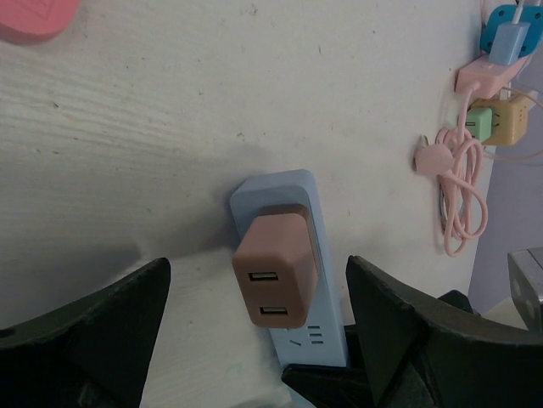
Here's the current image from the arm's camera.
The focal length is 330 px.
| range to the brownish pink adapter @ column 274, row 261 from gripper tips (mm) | 20 |
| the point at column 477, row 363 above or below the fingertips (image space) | below |
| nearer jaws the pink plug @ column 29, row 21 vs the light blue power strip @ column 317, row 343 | light blue power strip |
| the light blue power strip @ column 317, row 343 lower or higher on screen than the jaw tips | lower |
